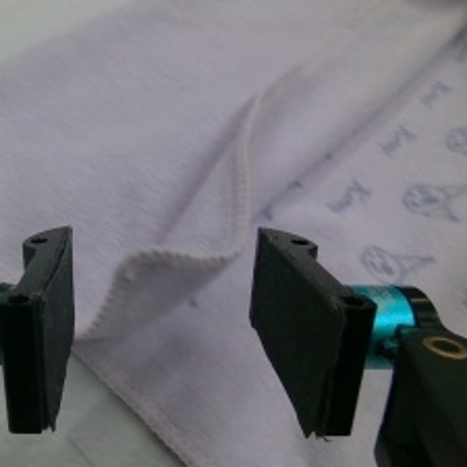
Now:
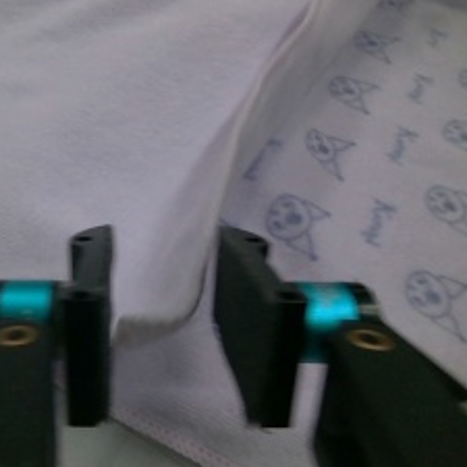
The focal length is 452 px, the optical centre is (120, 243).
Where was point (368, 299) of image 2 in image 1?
on the gripper
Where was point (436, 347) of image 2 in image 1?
out of view
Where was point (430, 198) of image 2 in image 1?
out of view
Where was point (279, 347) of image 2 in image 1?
on the gripper
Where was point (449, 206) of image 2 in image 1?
out of view
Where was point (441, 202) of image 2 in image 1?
out of view
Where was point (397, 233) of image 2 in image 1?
out of view
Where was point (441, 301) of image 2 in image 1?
out of view
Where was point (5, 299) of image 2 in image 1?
on the gripper
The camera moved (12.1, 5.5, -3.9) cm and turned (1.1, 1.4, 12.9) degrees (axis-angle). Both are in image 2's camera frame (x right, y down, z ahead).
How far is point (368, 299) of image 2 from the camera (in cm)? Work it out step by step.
In image 1: it moves with the camera, so can't triangulate
Estimated depth: about 8.0 cm
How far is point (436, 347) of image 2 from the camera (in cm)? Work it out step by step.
In image 1: out of view, so can't triangulate
Estimated depth: about 16.3 cm
